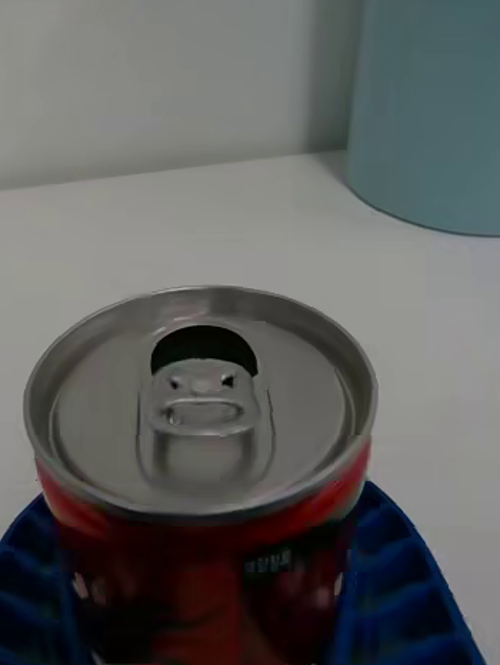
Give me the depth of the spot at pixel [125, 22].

0.327 m

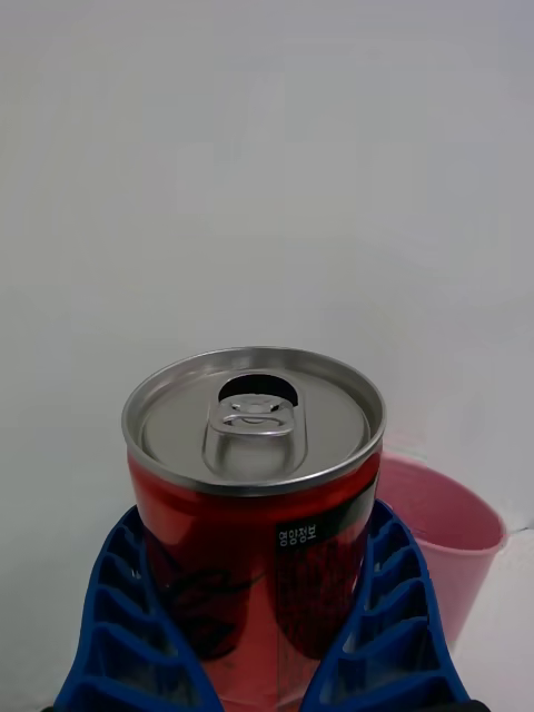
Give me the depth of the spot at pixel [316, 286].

0.391 m

